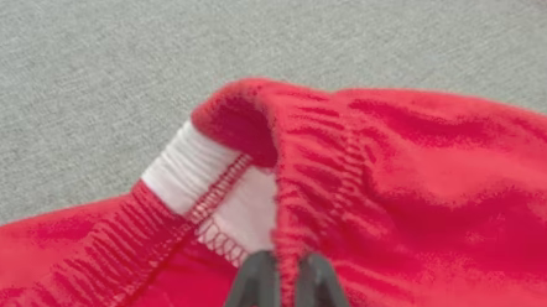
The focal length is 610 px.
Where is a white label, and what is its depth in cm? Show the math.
Pixel: (199, 181)
Opposite edges: (197, 224), (242, 155)
Apparent size = sqrt((242 - 197)^2 + (224 - 155)^2) = 82 px
True size ≈ 2.1 cm
Distance = focal length * true size / apparent size = 610 * 2.1 / 82 = 15.6 cm
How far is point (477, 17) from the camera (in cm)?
30.4
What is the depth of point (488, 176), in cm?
14.3
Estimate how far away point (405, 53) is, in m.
0.276
